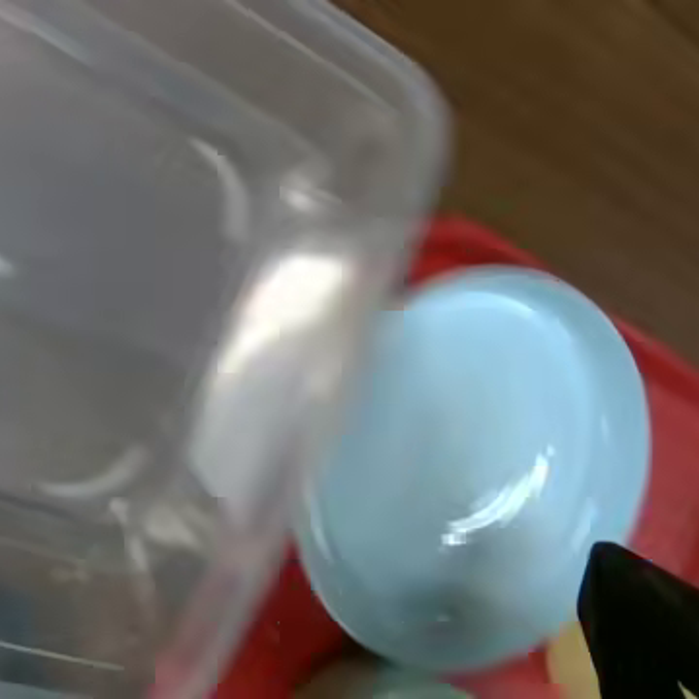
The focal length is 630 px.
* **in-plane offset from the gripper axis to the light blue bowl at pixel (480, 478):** 10 centimeters right; 12 centimeters down
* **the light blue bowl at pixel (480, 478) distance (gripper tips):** 23 centimeters
